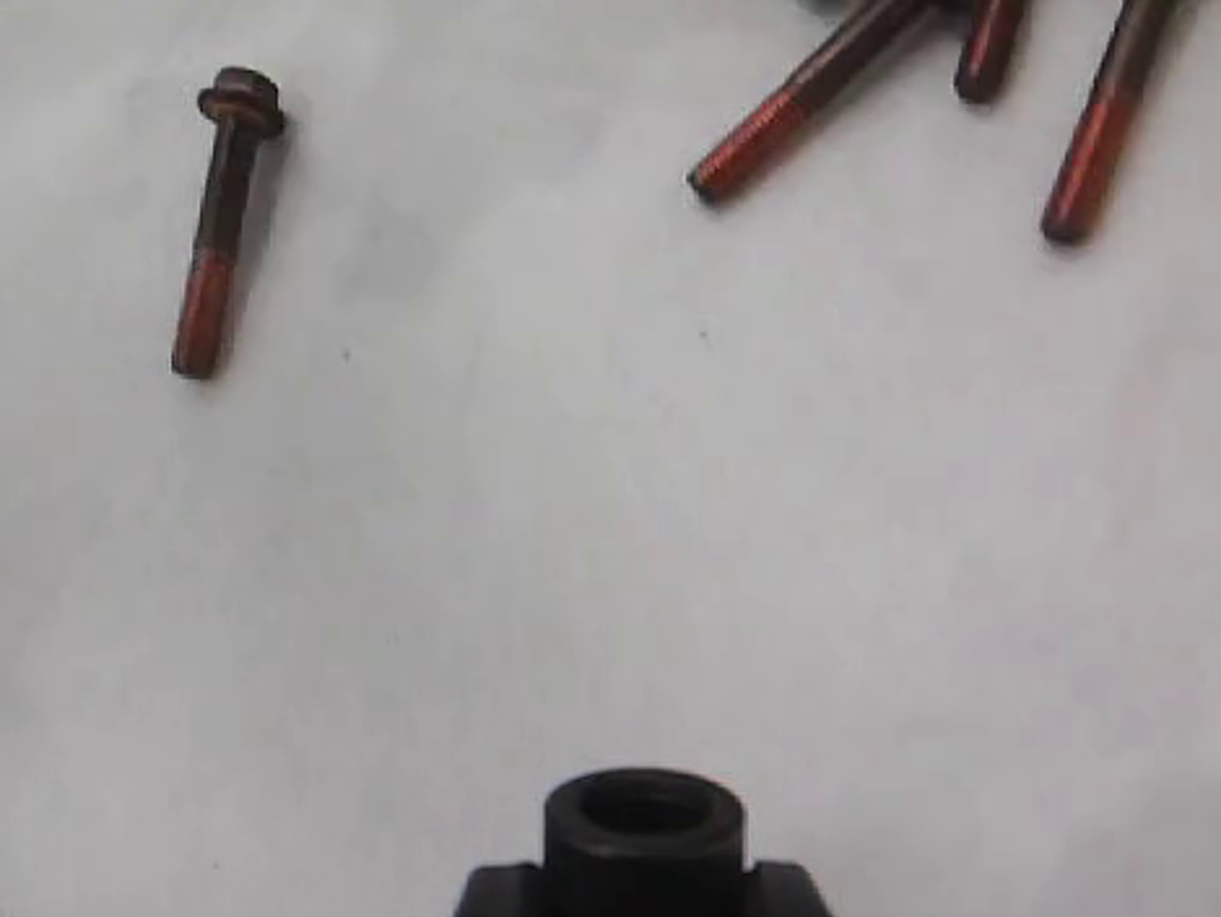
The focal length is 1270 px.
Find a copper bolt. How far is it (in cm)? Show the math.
Pixel: (242, 102)
Edge pixels: (215, 372), (245, 70)
Apparent size = √((245 − 215)² + (372 − 70)²) = 303 px
True size ≈ 7.0 cm
Distance = focal length × true size ÷ apparent size = 1270 × 7.0 ÷ 303 = 29.3 cm
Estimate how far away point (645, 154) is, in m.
0.282
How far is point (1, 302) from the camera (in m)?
0.317
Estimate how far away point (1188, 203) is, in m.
0.248
